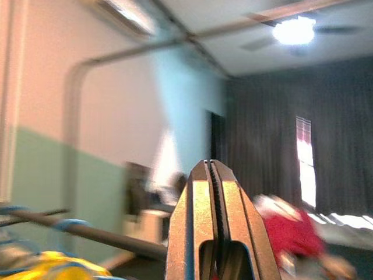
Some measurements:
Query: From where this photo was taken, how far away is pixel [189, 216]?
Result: 7.4 cm
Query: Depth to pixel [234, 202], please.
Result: 7.8 cm
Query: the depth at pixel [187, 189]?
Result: 8.4 cm
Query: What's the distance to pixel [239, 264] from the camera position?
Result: 6.7 cm
